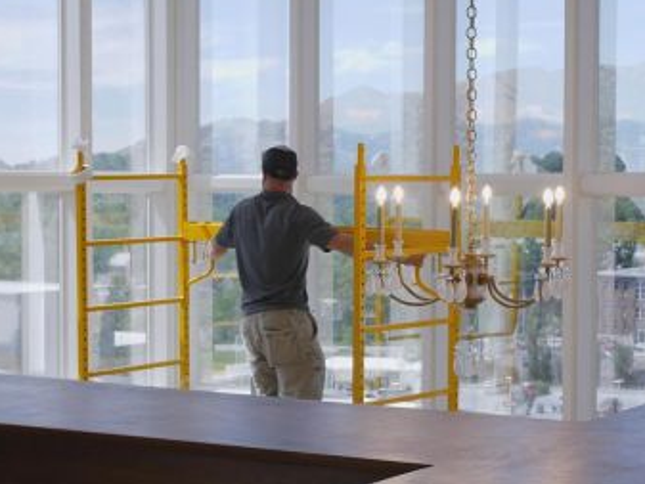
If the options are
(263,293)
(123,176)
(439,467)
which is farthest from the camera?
(123,176)

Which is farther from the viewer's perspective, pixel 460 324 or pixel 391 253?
pixel 460 324

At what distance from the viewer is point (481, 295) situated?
511 centimetres

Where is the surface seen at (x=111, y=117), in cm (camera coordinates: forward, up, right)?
(886, 68, -115)

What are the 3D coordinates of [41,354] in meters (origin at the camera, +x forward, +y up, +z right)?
(8.32, -0.58, -1.44)

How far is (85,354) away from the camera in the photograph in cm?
786

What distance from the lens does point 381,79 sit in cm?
835

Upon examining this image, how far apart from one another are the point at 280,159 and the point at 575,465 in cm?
392

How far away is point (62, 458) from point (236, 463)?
42 centimetres

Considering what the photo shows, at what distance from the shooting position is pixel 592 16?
7642 mm

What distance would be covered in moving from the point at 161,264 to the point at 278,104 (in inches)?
44.3

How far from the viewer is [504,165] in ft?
26.1

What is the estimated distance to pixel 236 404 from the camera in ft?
11.8

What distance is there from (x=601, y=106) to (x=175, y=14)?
264 centimetres

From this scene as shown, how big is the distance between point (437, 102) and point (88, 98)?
1.86 m

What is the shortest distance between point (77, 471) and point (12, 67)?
5306 mm

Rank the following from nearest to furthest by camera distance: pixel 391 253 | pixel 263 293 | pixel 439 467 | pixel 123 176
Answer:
1. pixel 439 467
2. pixel 391 253
3. pixel 263 293
4. pixel 123 176

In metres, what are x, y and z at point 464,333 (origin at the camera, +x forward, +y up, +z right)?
(7.82, -0.45, 0.69)

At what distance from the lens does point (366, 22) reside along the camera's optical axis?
842 cm

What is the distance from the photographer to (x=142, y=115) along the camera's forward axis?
909cm

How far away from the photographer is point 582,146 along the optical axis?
25.2ft

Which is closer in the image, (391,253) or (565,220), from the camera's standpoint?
(391,253)
